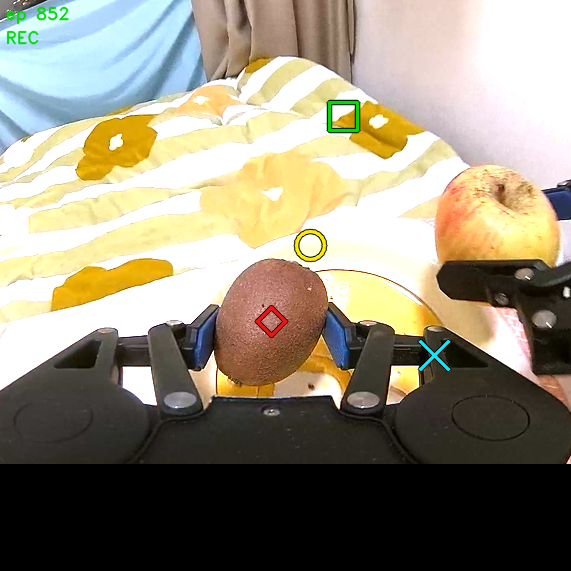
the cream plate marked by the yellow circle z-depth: 23.0 cm
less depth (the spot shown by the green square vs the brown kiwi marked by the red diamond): the brown kiwi marked by the red diamond
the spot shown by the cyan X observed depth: 8.1 cm
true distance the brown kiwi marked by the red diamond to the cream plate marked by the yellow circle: 11.5 cm
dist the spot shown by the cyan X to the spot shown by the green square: 83.5 cm
